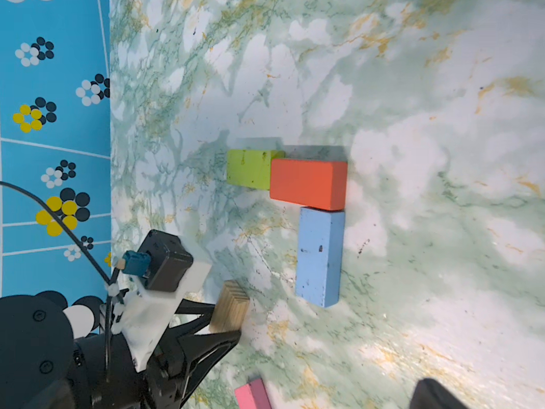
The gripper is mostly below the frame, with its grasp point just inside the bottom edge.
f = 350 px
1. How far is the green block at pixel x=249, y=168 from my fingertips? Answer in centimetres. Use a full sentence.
From the end effector fingertips to the green block at pixel x=249, y=168 it is 19.5 cm.
